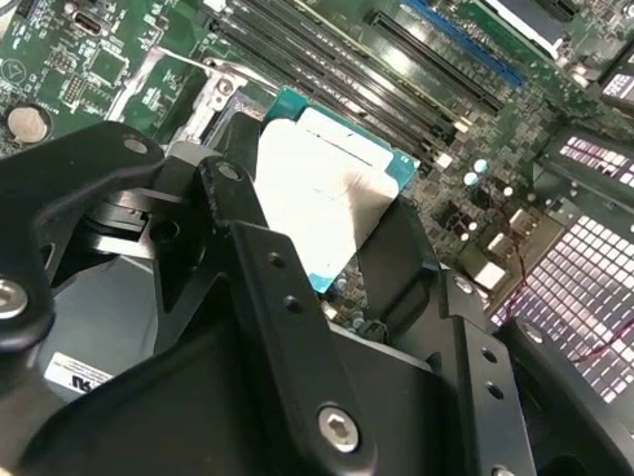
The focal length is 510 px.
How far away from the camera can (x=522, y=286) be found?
0.307 meters

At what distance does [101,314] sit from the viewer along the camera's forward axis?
24.6 cm

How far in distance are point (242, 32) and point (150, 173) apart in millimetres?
183

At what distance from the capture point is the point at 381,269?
148 millimetres

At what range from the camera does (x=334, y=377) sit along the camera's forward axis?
2.87 inches

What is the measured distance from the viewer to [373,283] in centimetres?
14.9

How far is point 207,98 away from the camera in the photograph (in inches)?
10.54

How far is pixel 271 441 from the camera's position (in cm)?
6.6

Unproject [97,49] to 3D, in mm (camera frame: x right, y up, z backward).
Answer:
(-115, 99, -256)

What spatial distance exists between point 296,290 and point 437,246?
260mm

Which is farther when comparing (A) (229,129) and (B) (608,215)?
(B) (608,215)

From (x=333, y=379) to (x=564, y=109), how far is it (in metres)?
0.260

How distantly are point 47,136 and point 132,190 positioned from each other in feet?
0.680

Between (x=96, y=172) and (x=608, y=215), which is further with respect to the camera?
(x=608, y=215)

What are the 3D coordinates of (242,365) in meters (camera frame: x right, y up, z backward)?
(-0.011, -0.019, -0.077)

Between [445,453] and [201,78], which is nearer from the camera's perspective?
[445,453]

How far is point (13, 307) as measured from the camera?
0.199 ft

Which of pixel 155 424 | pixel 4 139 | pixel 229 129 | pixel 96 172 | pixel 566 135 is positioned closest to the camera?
pixel 155 424

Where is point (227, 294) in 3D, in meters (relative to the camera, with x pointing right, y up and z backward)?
(-0.016, -0.010, -0.091)

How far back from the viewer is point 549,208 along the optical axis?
306 mm

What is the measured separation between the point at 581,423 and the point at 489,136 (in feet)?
0.764

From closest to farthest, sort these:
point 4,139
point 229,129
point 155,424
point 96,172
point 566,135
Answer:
point 155,424
point 96,172
point 229,129
point 4,139
point 566,135

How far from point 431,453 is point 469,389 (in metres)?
0.013
